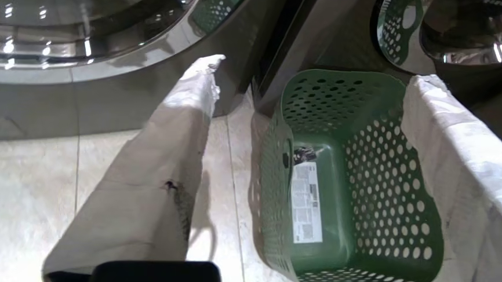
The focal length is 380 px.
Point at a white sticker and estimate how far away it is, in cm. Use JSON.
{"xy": [304, 184], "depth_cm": 92.1}
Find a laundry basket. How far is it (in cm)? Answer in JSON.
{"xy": [378, 251], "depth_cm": 77.5}
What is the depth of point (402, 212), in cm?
71.1
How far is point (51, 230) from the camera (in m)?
0.76
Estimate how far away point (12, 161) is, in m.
0.79
